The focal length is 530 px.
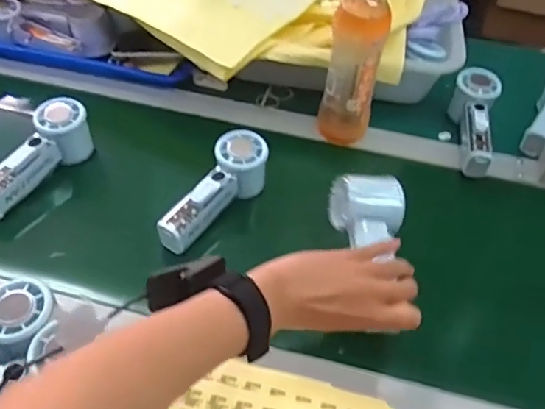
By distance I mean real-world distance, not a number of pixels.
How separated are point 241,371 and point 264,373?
0.066ft

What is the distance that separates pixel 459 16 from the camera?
0.741m

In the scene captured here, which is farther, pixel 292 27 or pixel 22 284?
pixel 292 27

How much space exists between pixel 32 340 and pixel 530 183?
0.580 meters

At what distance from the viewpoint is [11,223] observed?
0.599 meters

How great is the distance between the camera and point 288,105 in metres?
0.731

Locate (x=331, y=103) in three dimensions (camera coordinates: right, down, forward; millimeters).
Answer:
(72, -122, 639)

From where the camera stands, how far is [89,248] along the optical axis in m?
1.034

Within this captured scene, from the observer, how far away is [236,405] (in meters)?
0.439

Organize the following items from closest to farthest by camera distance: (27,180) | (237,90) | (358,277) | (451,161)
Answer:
(358,277) → (27,180) → (451,161) → (237,90)

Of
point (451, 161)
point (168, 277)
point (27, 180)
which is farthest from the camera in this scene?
point (451, 161)

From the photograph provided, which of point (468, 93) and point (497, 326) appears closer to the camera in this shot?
point (468, 93)

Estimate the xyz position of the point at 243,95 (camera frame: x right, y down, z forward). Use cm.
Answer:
(-4.1, -15.3, 74.4)

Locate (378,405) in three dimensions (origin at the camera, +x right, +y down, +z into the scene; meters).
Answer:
(0.090, 0.171, 0.450)

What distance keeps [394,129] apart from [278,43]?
0.694 feet

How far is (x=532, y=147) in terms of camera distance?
683 millimetres

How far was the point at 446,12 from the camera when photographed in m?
0.740

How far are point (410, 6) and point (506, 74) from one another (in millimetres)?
178

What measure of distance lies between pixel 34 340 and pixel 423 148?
509mm

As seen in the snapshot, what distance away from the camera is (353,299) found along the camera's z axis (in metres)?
0.430

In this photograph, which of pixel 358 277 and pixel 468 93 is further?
pixel 468 93

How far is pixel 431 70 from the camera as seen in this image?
2.265 feet

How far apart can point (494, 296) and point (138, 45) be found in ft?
2.130
